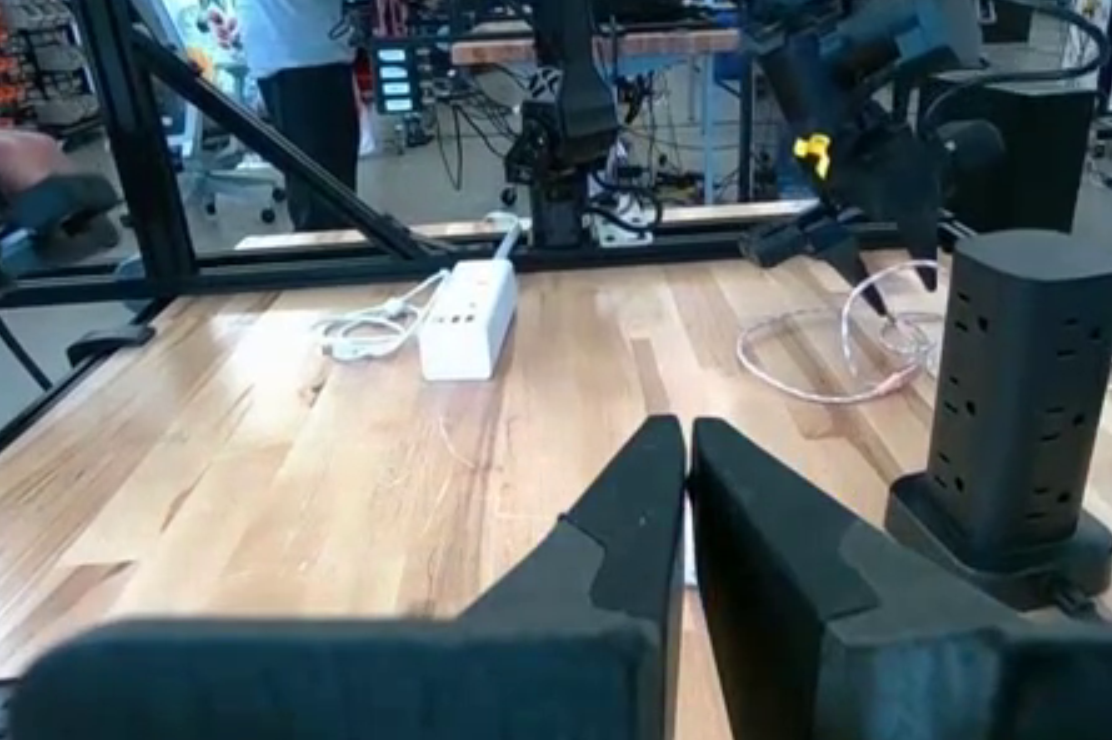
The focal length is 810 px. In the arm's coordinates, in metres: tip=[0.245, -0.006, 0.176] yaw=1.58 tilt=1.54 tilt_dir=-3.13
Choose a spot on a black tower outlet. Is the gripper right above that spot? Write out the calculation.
Black tower outlet: pixel (1018, 408)
Where the gripper would land: below the picture
Gap right in the picture ≈ 0.136 m
Gap up in the picture ≈ 0.174 m
Picture right, in the arm's axes = (cos(yaw), sin(yaw)) = (cos(1.58), sin(1.58)) = (-0.009, 1.000)
Picture up, in the arm's axes = (-sin(yaw), cos(yaw)) = (-1.000, -0.009)
Move = gap right × picture right + gap up × picture up = 0.136 × (-0.009, 1.000) + 0.174 × (-1.000, -0.009) = (-0.175, 0.134) m
Target = tip + move = (0.245, -0.006) + (-0.175, 0.134) = (0.070, 0.128) m
Length of the move = √((-0.175)² + 0.134²) = 0.220 m
Lined up (within 0.02 m)? 0.220 ≥ 0.02, so no
